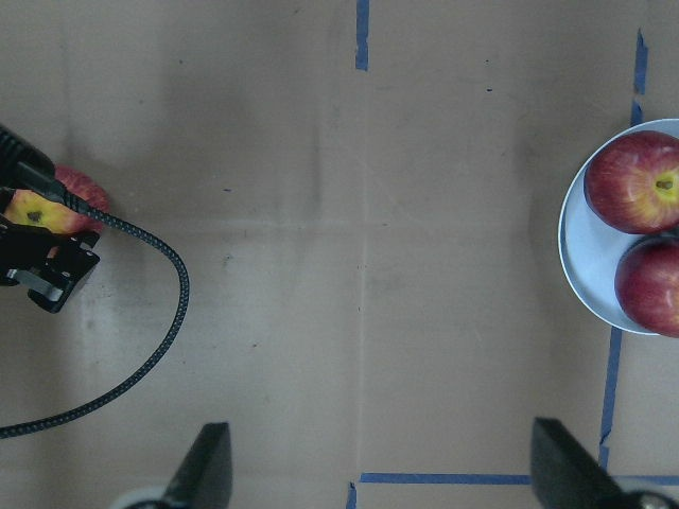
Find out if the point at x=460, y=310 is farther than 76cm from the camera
no
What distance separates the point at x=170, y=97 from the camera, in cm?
41.3cm
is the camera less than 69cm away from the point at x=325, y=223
yes
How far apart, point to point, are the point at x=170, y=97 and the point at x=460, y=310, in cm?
31.2cm
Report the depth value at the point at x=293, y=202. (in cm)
42.5cm
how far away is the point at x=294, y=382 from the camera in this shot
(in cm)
44.8cm
